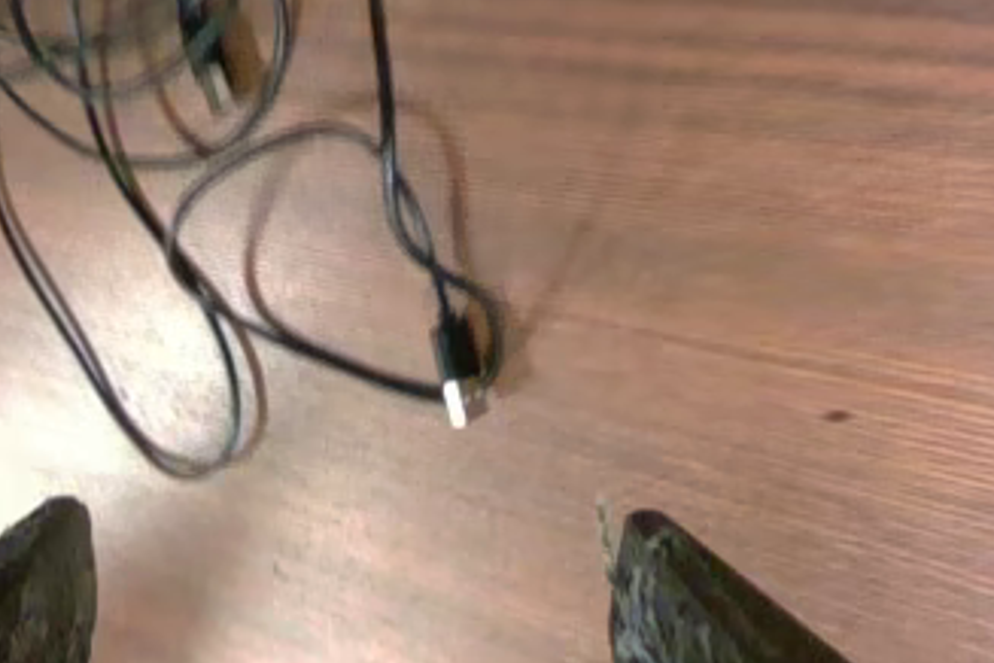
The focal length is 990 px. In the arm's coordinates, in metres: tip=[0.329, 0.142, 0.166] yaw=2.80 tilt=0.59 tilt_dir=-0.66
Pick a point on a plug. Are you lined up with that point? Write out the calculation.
Plug: at (454, 342)
Going straight down, the gripper lands at: (759, 184)
Gap right in the picture ~ -0.081 m
Gap up in the picture ~ -0.059 m
Picture right, in the arm's axes = (cos(yaw), sin(yaw)) = (cos(2.80), sin(2.80)) = (-0.942, 0.335)
Picture up, in the arm's axes = (-sin(yaw), cos(yaw)) = (-0.335, -0.942)
Move = gap right * picture right + gap up * picture up = -0.081 * (-0.942, 0.335) + (-0.059) * (-0.335, -0.942) = (0.096, 0.028) m
Target = tip + move = (0.329, 0.142) + (0.096, 0.028) = (0.425, 0.170) m
Length of the move = sqrt(0.096**2 + 0.028**2) = 0.100 m
Lined up (within 0.02 m)? 0.100 >= 0.02, so no
